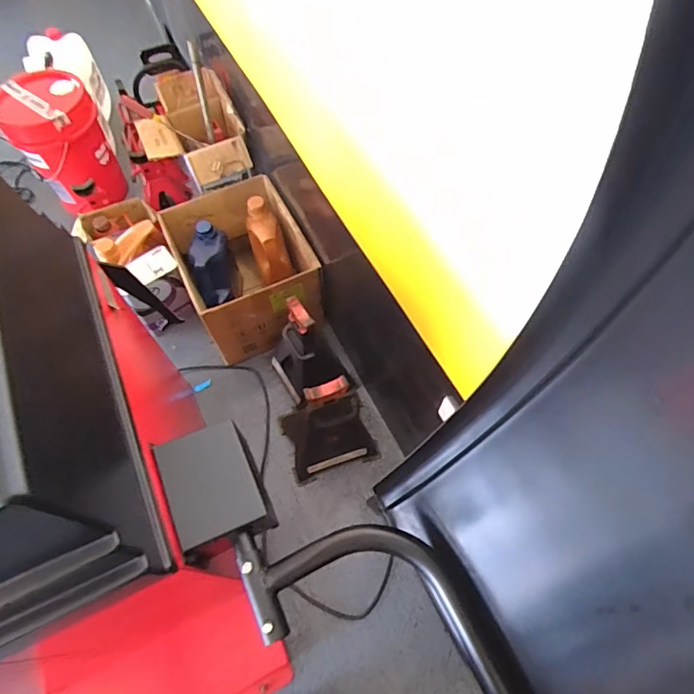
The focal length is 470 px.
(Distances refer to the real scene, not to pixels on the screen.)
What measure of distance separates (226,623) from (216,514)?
56.9 cm

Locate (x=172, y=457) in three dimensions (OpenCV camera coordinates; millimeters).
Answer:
(-267, 169, 720)

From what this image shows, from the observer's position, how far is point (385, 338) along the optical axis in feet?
3.976

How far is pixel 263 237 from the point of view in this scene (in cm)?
138.9

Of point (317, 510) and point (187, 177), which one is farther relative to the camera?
point (187, 177)

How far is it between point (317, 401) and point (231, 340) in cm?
39.9

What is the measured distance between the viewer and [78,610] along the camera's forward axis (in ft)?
1.766

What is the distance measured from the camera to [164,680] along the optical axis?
103.5 centimetres

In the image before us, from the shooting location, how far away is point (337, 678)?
3.628 feet

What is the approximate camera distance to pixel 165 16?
2.021 m

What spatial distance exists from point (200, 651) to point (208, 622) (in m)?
0.060

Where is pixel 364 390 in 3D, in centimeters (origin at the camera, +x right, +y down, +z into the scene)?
(5.4, 13.2, 144.2)

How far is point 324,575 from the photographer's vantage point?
119.0 cm

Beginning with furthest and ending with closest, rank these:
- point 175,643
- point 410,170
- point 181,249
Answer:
point 181,249, point 175,643, point 410,170

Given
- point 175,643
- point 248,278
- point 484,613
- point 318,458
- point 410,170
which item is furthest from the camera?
point 248,278

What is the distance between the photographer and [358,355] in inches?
55.08

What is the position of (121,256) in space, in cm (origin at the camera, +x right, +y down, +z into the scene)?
(-63.4, -25.5, 132.5)

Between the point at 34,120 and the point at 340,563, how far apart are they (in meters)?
1.624

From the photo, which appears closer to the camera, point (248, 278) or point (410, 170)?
point (410, 170)

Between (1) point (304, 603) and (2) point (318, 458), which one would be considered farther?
(2) point (318, 458)

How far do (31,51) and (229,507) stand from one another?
1.818m

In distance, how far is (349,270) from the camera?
1205 millimetres

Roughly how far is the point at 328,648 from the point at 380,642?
0.128 meters
